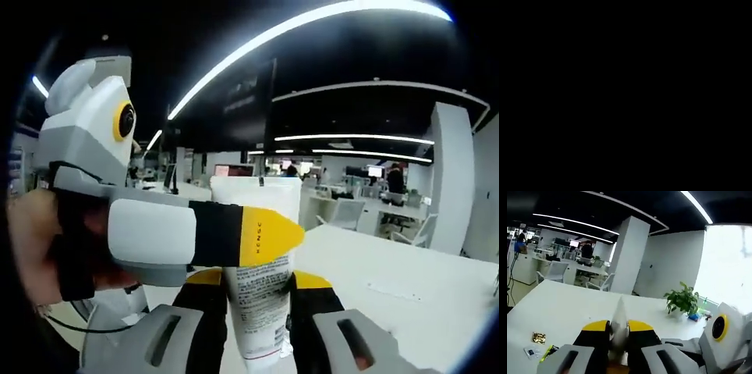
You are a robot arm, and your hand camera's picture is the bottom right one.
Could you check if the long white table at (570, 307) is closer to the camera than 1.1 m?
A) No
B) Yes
B)

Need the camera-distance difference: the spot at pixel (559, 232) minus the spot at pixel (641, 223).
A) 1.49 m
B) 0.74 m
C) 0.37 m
A)

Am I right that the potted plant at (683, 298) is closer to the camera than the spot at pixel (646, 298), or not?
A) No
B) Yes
B)

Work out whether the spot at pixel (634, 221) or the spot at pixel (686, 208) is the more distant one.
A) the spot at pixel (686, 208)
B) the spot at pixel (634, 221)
B)

